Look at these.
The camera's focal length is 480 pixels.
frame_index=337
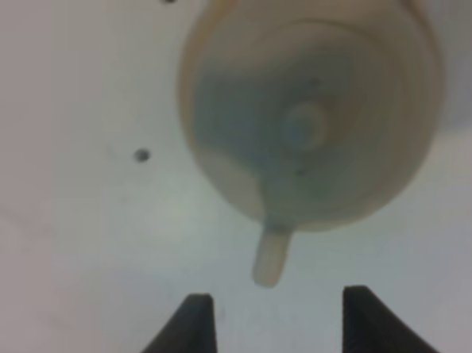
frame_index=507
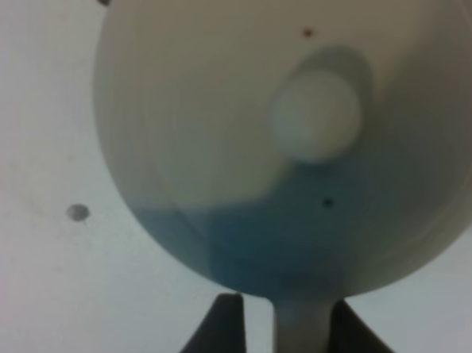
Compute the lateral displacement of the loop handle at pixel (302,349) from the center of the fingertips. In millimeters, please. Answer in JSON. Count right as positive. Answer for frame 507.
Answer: {"right_mm": 7}
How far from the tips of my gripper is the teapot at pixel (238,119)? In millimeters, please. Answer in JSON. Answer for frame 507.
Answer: {"answer_mm": 60}
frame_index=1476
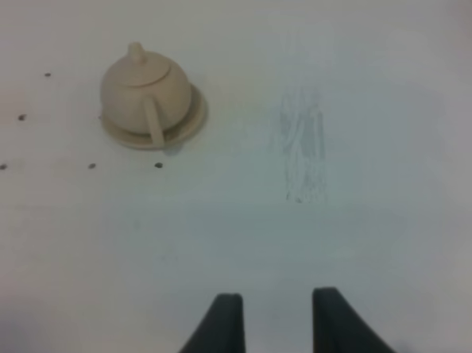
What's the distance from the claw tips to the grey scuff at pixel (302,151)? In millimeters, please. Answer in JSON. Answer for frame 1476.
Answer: {"answer_mm": 371}
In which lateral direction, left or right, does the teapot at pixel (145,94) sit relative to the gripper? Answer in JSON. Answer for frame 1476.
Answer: {"answer": "left"}
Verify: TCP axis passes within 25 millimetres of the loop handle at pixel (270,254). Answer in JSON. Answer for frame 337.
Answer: {"answer": false}
